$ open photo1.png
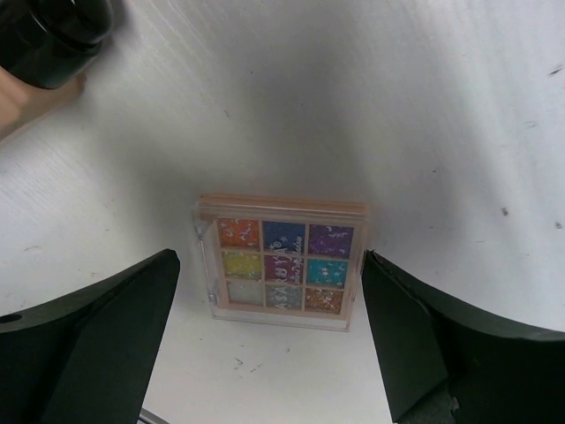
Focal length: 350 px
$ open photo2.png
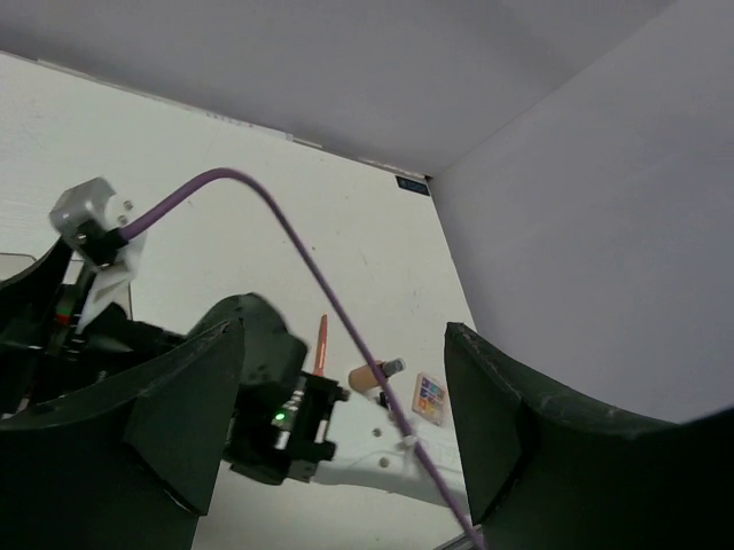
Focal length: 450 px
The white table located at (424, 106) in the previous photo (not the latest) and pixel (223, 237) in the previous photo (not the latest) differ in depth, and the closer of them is the white table located at (424, 106) in the previous photo (not the latest).
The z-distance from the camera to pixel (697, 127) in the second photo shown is 72.6 centimeters.
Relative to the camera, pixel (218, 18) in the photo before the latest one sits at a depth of 10.2 centimeters.
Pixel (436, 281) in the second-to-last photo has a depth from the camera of 15.9 centimeters.
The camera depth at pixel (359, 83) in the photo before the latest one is 10.8 centimeters.
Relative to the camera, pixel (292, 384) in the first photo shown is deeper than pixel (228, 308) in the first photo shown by 5.0 centimeters.
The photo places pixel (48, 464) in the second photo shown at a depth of 5.7 centimeters.
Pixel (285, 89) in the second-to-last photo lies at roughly 11.2 centimeters from the camera.
